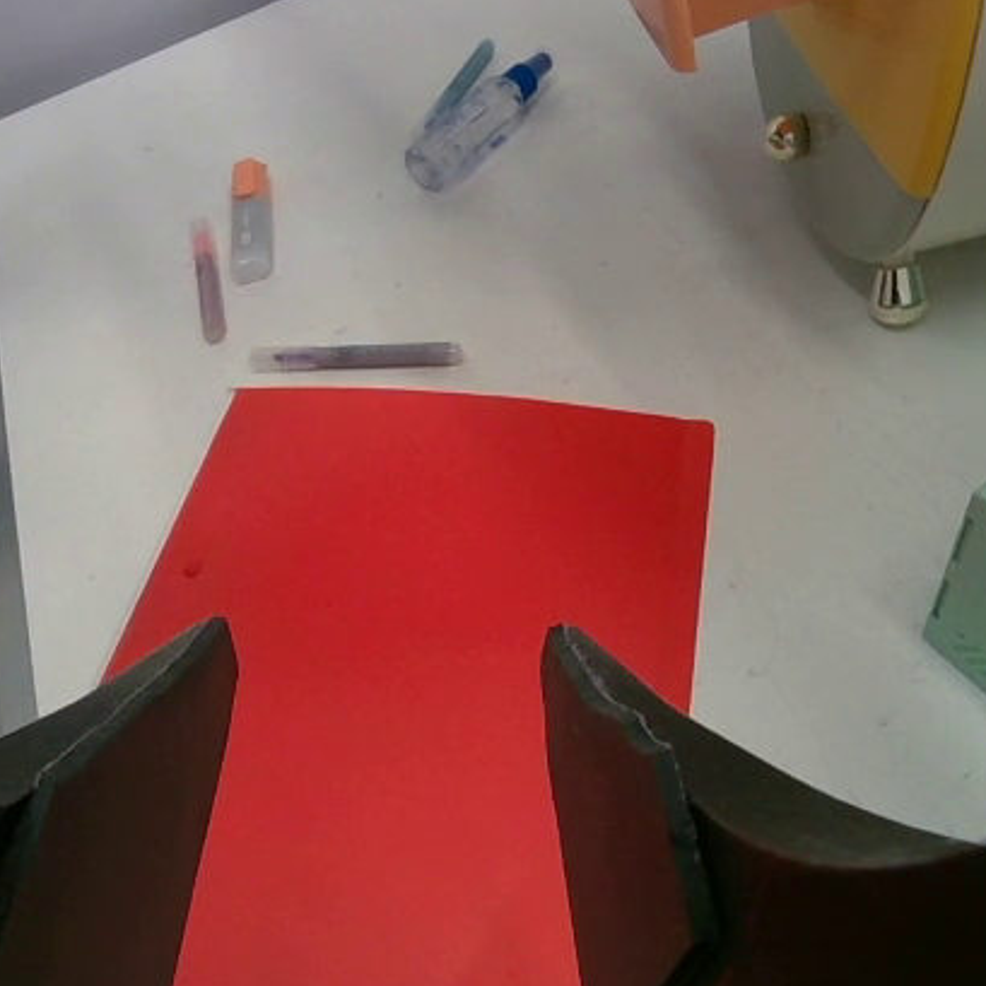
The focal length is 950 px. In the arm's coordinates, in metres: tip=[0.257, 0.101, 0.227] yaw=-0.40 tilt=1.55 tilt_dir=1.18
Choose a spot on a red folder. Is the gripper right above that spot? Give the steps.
Red folder: at (389, 543)
Spot straight below the gripper: (531, 972)
Gap right in the image: about -0.053 m
Gap up in the image: about 0.182 m
Image right, in the arm's axes = (cos(yaw), sin(yaw)) = (cos(-0.40), sin(-0.40)) = (0.921, -0.389)
Image up, in the arm's axes = (-sin(yaw), cos(yaw)) = (0.389, 0.921)
Move = gap right * image right + gap up * image up = -0.053 * (0.921, -0.389) + 0.182 * (0.389, 0.921) = (0.022, 0.188) m
Goal = tip + move = (0.257, 0.101) + (0.022, 0.188) = (0.279, 0.289) m
Distance to move = sqrt(0.022^2 + 0.188^2) = 0.189 m
Lined up (within 0.02 m)? 0.189 >= 0.02, so no
